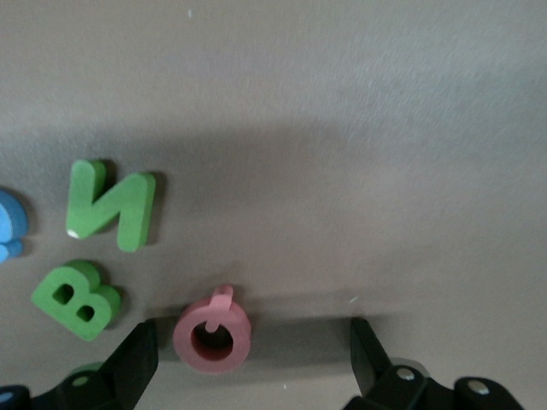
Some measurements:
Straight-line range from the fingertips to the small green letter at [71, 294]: 8.3 centimetres.
